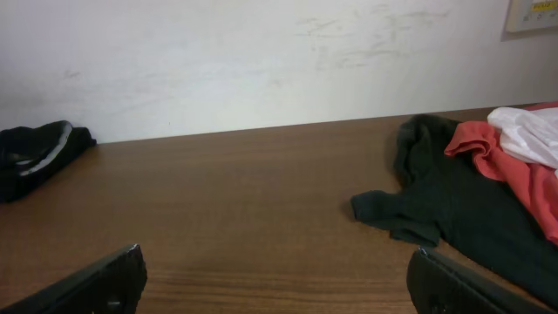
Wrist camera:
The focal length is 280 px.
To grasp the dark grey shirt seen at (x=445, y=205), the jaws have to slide right.
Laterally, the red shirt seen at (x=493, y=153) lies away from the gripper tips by eleven inches right.
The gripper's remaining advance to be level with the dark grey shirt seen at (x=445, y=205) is eight inches.
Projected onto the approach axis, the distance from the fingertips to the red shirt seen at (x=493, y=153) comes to eleven inches.
